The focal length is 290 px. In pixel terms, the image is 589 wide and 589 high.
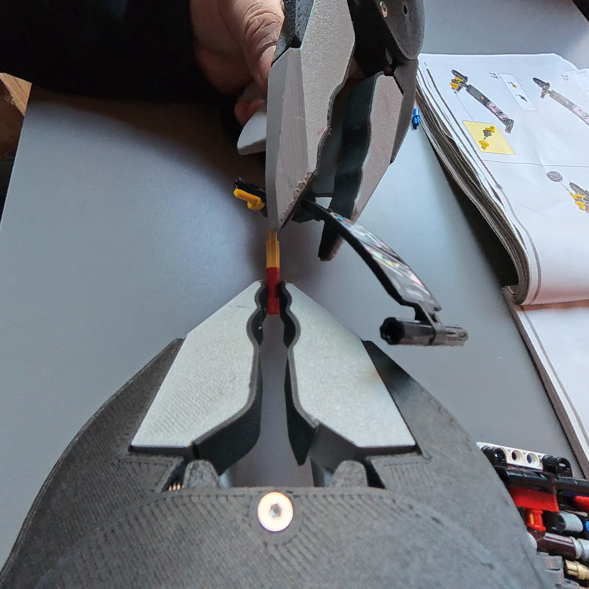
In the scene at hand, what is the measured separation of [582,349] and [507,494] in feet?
0.662

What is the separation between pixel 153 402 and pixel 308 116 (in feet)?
0.373

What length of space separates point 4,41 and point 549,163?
1.352 ft

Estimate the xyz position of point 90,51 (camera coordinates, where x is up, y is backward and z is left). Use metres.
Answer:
(0.165, -0.198, 0.140)

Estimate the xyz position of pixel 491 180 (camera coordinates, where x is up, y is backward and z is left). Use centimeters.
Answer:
(8.1, -22.6, -13.9)

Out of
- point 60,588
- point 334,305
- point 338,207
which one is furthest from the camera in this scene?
point 334,305

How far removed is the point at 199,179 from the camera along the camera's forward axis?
212 mm

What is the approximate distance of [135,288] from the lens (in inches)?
6.74

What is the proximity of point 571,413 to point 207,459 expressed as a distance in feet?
0.715

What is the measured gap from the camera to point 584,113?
303 mm

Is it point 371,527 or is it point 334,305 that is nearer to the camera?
point 371,527

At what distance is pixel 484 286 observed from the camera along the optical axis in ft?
0.699

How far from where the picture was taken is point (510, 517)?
0.176 ft

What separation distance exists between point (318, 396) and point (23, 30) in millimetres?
297

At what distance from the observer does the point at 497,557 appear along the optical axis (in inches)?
1.88

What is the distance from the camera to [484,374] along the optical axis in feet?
0.610

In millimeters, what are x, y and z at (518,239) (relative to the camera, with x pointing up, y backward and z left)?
(34, -201, -143)

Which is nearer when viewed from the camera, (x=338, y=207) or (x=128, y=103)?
(x=338, y=207)

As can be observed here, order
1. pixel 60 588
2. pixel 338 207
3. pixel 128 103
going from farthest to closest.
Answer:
1. pixel 128 103
2. pixel 338 207
3. pixel 60 588

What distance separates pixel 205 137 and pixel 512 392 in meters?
0.276

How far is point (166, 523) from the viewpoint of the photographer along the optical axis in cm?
4.4

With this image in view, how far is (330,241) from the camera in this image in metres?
0.138

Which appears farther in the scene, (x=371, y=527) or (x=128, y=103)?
(x=128, y=103)
